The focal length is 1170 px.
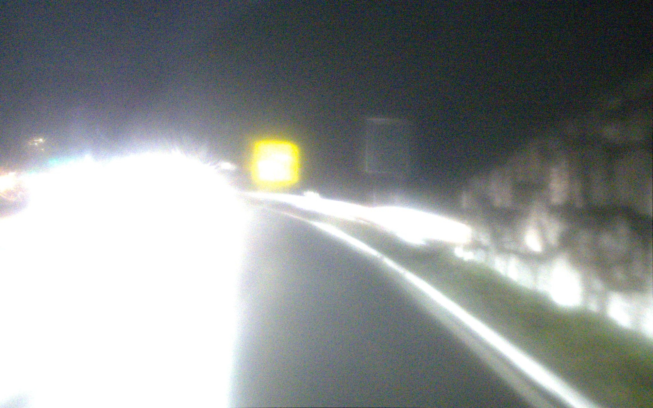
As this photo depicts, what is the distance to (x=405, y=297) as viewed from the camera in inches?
629

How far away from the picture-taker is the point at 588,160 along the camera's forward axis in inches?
501

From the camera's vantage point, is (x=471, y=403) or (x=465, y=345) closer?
(x=471, y=403)

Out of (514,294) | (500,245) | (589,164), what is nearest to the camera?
(589,164)

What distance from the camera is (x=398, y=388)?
8881 mm

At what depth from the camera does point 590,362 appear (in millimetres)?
9209

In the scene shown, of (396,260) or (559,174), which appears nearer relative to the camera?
(559,174)

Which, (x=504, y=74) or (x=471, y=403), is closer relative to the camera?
(x=471, y=403)

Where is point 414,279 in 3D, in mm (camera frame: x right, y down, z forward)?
(1411, 1252, 18294)

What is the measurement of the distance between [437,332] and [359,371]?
9.29 ft

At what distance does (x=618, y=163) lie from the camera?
11312 millimetres

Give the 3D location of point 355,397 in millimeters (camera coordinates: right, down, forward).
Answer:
(225, 1433, 8479)

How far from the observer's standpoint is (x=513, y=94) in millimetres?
35789

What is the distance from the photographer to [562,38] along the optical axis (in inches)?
1273

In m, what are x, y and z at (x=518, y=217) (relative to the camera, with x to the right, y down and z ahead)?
(2.67, 0.23, 15.96)

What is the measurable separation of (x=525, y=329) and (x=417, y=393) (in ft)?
9.70

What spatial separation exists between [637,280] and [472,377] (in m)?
1.74

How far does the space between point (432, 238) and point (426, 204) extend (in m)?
10.2

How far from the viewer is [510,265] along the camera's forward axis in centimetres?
1614

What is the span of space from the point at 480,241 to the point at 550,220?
4641mm

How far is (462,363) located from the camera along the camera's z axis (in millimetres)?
10220

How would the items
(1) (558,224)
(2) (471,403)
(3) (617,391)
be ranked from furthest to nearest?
1. (1) (558,224)
2. (2) (471,403)
3. (3) (617,391)

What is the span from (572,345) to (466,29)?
91.8 ft
